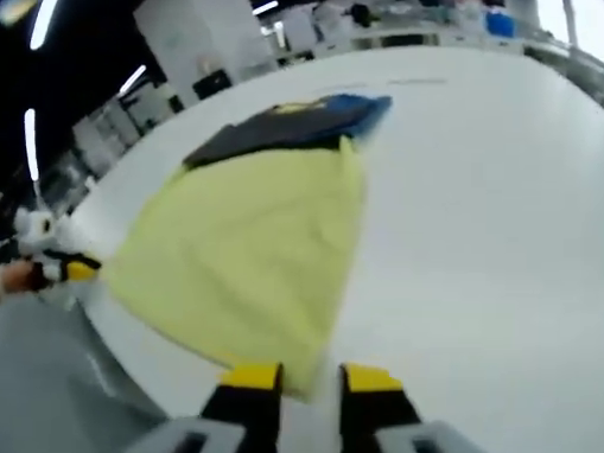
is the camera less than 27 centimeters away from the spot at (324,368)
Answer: yes
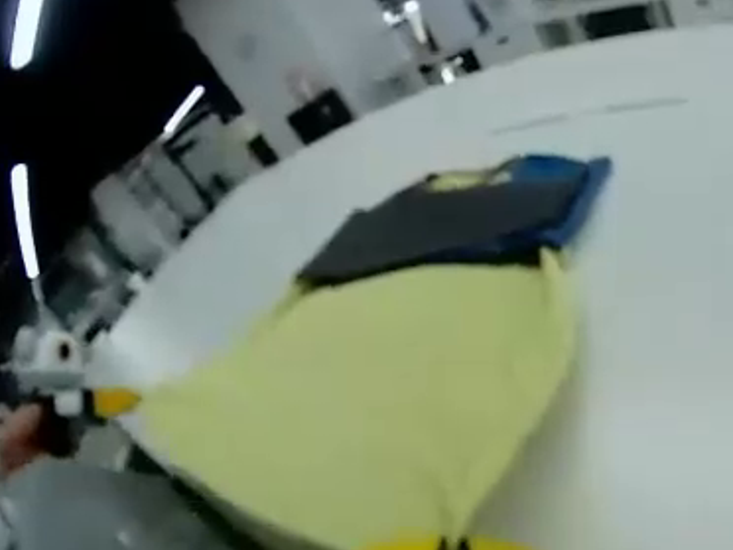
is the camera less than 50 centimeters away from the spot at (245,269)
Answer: no
